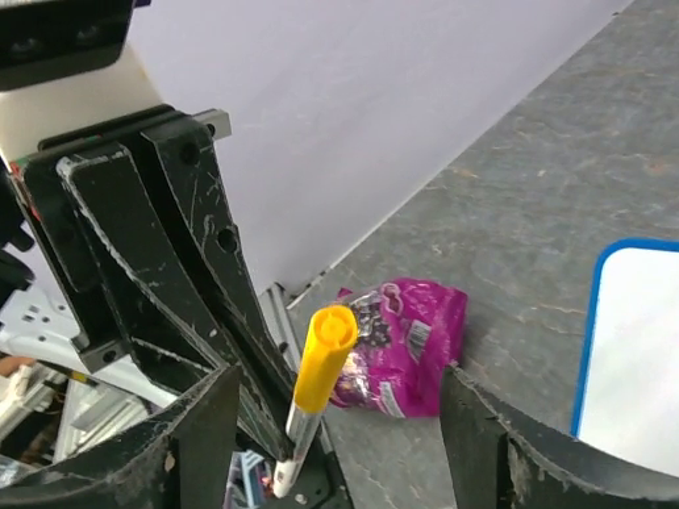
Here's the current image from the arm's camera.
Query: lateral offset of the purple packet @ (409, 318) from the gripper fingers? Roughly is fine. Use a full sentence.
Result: The sideways correction needed to align the end effector with the purple packet @ (409, 318) is 0.07 m to the right.
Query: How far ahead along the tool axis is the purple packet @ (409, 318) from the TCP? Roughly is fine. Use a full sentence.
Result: The forward distance from the fingertips along the approach axis to the purple packet @ (409, 318) is 0.25 m.
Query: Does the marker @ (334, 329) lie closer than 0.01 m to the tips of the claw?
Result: no
